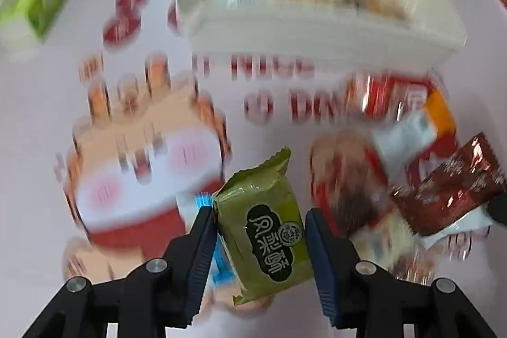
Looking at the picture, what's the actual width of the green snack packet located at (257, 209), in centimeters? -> Around 3.5cm, I'd say.
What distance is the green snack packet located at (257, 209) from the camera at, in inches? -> Somewhere near 4.5in.
